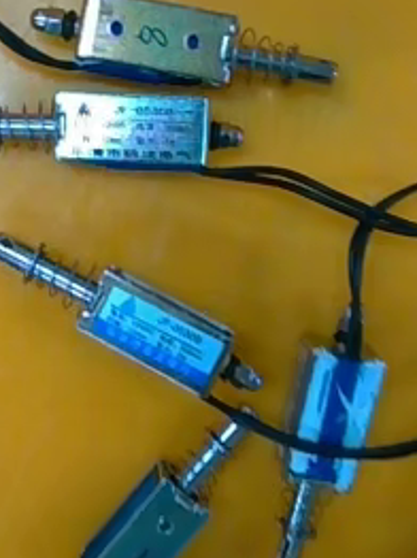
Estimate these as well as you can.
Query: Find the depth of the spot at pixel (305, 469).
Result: It's about 177 millimetres away.
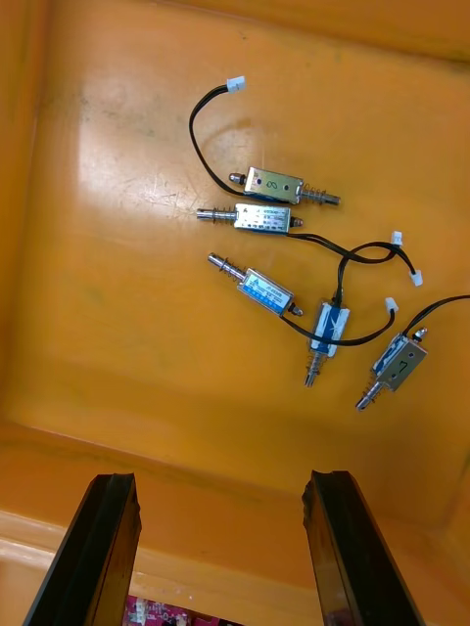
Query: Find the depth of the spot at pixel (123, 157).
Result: It's about 222 millimetres away.
